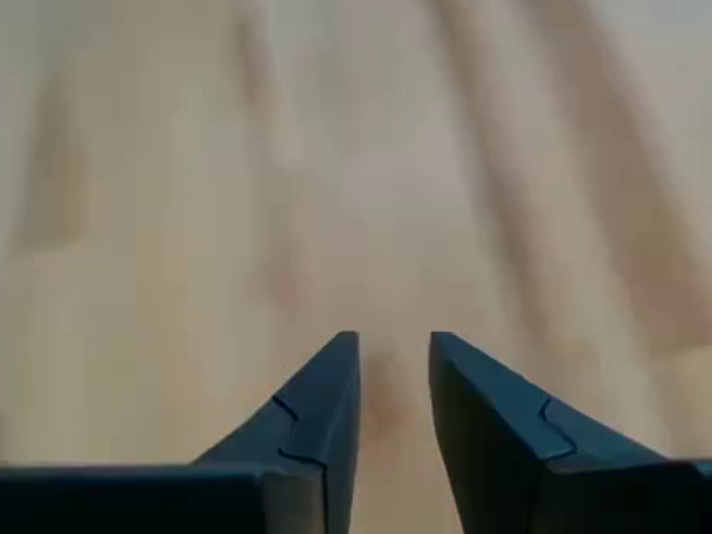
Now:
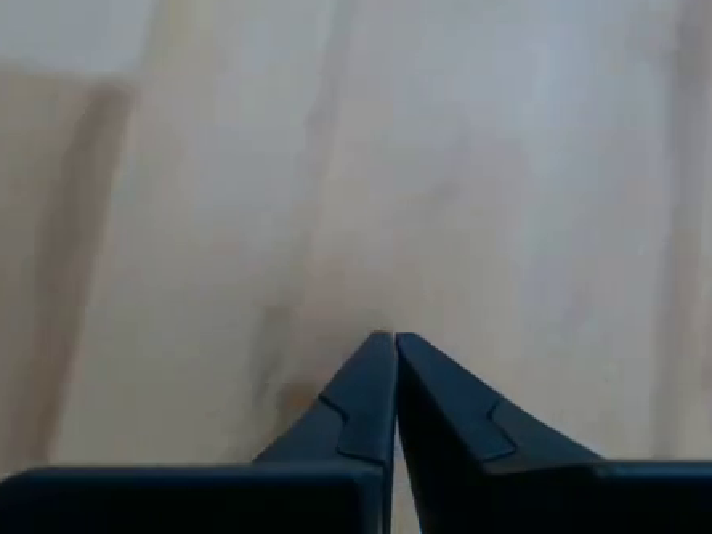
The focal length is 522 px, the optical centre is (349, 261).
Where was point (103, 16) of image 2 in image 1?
[36, 366]
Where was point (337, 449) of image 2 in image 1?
on the gripper
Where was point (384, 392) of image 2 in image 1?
on the gripper
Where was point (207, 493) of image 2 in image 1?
on the gripper
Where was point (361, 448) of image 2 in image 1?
on the gripper
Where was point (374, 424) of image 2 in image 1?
on the gripper
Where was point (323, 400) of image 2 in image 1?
on the gripper
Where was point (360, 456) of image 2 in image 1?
on the gripper
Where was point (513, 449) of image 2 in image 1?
on the gripper
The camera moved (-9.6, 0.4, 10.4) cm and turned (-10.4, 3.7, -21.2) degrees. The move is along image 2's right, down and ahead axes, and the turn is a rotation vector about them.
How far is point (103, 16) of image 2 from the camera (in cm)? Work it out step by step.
Match in image 1: (36, 366)
Lens distortion: small
With the camera's turn undone = (36, 366) rotated by (10.4, -3.7, 21.2) degrees = (-11, 143)
Disparity in y = 143 − 16 = 127 px
Pixels from centre = 143 − 261 = -118 px
Depth = (focal length × move down − pixels from centre × move ahead) ÷ disparity = (522 × 0.4 − (-118) × 10.4) ÷ 127 = (208.8 − (-1227.2)) ÷ 127 = 1436 ÷ 127 = 11.3 cm
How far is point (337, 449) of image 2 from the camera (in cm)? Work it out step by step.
Match in image 1: it moves with the camera, so can't triangulate
Depth ≈ 6.1 cm
